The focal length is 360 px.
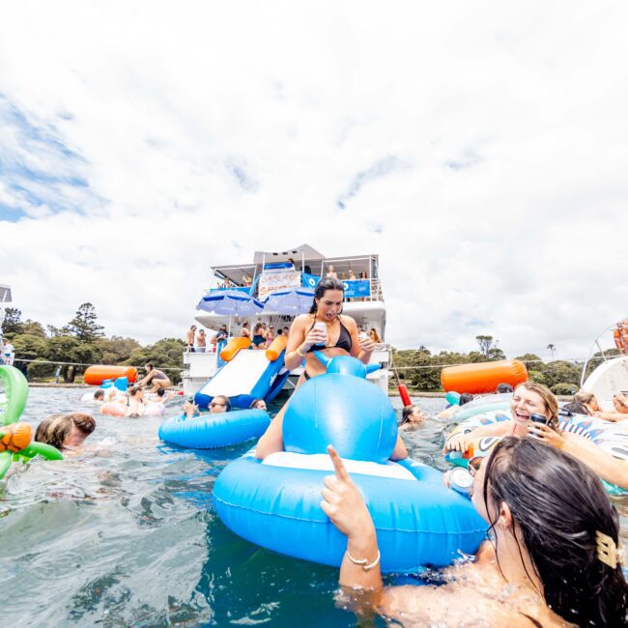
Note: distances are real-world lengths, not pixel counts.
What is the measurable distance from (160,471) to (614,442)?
4271 millimetres

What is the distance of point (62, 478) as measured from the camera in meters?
3.17

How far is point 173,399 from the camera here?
42.2 ft

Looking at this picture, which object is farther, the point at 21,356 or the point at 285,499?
the point at 21,356

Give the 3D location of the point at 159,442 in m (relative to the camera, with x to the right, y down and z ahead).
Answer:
(-2.22, 1.86, 5.18)

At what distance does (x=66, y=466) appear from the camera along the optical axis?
355 cm

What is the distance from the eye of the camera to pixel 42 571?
5.88ft

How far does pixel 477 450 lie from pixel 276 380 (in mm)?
7509

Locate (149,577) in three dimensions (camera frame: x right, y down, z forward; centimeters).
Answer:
(-81, 130, 177)

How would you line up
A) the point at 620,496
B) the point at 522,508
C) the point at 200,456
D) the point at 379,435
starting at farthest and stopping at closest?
the point at 200,456 → the point at 620,496 → the point at 379,435 → the point at 522,508

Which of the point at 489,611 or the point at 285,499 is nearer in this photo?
the point at 489,611

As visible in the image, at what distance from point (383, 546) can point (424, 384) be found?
27.7 meters

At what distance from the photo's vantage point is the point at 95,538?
214 centimetres

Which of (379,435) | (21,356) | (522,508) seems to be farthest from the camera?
(21,356)

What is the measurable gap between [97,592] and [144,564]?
0.27 metres

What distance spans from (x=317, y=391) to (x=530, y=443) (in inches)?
61.2

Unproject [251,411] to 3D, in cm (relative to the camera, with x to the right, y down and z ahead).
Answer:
(-93, 144, 534)

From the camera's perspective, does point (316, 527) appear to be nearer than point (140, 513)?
Yes

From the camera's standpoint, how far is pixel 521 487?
115cm

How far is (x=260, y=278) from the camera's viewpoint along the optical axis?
15344 mm

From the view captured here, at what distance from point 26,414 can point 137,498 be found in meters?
6.34

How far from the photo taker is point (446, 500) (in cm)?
178

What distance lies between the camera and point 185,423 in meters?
4.74
